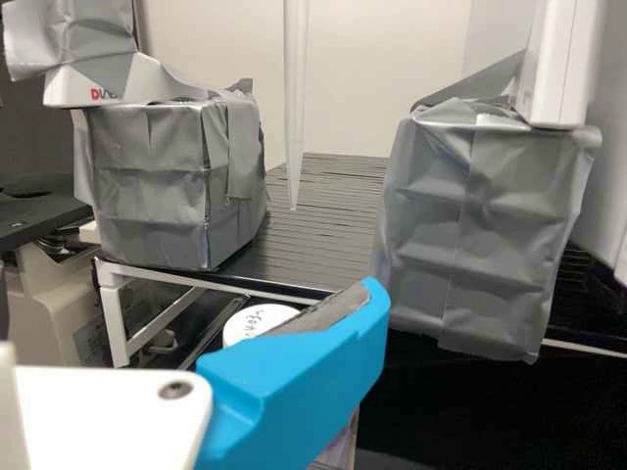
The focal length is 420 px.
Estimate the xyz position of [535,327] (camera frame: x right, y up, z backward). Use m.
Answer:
(0.112, -0.046, -0.218)

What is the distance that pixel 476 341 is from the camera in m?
0.231

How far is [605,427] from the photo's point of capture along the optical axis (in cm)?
36.6

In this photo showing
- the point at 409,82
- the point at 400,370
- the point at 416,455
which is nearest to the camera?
the point at 416,455

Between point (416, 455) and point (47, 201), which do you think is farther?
point (47, 201)

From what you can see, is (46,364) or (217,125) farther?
(46,364)

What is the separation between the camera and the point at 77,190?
0.311m

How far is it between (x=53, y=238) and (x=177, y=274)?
0.397 ft

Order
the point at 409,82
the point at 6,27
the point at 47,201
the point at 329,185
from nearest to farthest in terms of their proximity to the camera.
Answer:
the point at 6,27 → the point at 47,201 → the point at 329,185 → the point at 409,82

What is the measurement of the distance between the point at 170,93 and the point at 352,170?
0.357 metres

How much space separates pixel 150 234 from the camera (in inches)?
11.68

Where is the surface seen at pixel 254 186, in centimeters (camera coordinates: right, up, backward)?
(-4.7, 3.9, -33.8)

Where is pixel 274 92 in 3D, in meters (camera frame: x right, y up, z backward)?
(-0.084, 0.315, -0.939)

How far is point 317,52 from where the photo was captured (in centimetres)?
90.1

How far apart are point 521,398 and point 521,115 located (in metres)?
0.294

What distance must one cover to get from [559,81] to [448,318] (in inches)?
4.87

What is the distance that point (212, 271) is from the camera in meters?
0.304

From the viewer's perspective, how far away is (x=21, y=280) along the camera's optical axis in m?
0.340

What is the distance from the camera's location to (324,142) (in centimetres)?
95.8

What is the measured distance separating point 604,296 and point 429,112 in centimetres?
13.6

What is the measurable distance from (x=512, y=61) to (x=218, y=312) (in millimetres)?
425

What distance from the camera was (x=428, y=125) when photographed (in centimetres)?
19.9

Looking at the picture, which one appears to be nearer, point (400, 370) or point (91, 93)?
point (91, 93)
